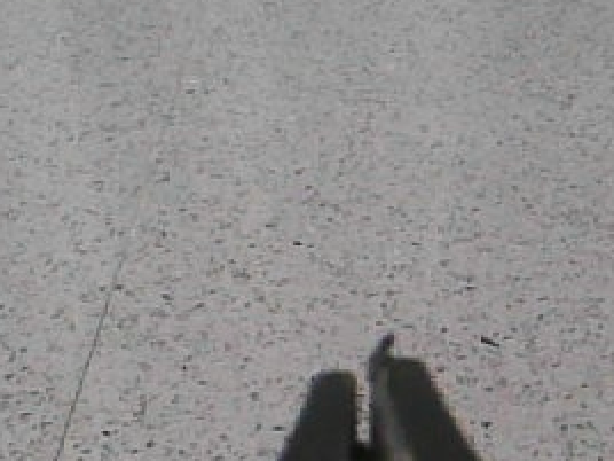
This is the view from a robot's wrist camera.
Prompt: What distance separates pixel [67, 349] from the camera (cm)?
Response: It's roughly 35.9 cm from the lens.

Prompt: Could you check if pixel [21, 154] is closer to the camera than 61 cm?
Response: yep

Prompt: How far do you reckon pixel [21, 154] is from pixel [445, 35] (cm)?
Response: Around 19.7 cm, point to point.

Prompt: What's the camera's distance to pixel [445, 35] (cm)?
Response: Depth: 51.3 cm.

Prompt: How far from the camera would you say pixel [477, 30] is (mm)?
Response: 516 mm from the camera.

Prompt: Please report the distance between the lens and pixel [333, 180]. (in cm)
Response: 42.6 cm or so.

